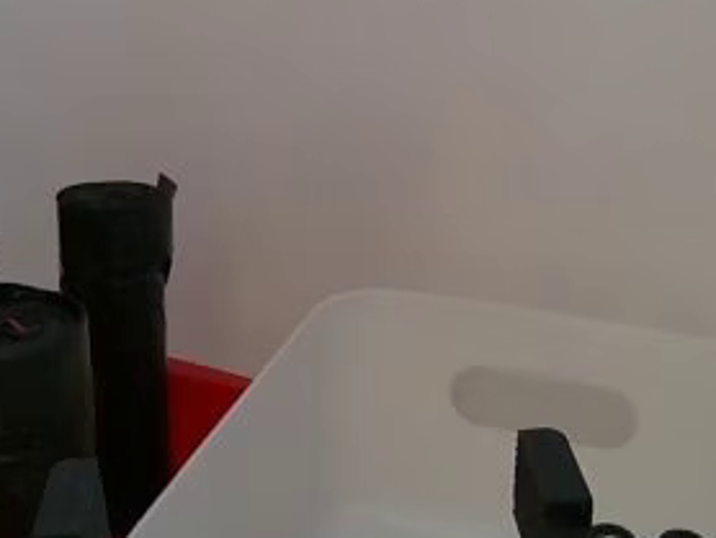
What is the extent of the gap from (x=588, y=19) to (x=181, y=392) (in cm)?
25.4

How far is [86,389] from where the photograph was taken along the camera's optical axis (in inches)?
12.88

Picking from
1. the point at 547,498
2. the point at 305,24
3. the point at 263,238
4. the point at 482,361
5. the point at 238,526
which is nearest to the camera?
the point at 547,498

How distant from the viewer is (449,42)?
481 millimetres

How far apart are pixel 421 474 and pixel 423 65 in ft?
0.630

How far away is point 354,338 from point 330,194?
0.326ft

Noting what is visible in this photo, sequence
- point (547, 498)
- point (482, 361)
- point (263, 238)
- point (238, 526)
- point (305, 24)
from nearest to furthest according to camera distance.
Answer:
point (547, 498) < point (238, 526) < point (482, 361) < point (305, 24) < point (263, 238)

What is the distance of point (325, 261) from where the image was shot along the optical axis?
1.778ft

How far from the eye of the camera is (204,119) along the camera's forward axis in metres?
0.525

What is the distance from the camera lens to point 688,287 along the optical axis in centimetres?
50.3

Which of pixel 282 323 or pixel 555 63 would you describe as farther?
pixel 282 323

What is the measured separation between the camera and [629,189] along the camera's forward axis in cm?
49.0

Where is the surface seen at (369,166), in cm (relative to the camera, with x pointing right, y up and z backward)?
(0.6, 5.3, -51.5)

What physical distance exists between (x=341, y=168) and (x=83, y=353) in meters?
0.223

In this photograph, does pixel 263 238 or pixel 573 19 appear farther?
pixel 263 238

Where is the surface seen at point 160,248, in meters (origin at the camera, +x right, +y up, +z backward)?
(-0.083, 0.009, -0.426)

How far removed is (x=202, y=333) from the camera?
0.578 meters

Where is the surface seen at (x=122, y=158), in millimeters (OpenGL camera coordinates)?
(-129, 61, -545)

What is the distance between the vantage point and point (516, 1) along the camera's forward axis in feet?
1.529

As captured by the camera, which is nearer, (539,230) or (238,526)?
(238,526)

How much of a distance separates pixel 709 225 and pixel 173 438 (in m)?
0.270

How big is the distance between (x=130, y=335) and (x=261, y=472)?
0.279 feet

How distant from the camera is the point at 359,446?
0.474 m
